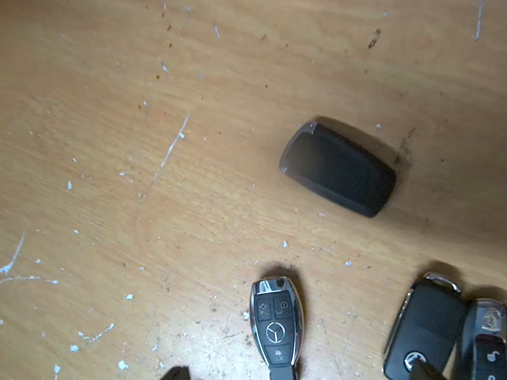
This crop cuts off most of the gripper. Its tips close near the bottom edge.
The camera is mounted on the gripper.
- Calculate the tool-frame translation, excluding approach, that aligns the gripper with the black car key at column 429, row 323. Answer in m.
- It's 0.080 meters right and 0.035 meters down.
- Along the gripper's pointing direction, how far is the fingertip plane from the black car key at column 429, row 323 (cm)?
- Close to 6.0 centimeters.
